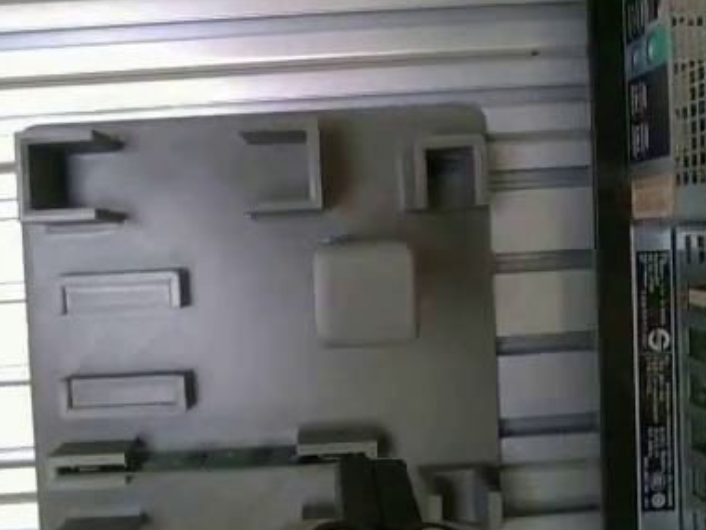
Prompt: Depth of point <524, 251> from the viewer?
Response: about 0.354 m

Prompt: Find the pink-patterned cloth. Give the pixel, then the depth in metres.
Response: There isn't a pink-patterned cloth in this view.

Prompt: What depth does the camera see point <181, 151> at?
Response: about 0.335 m

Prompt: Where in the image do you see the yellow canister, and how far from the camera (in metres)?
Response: I can't answer that: there isn't a yellow canister in the photo.

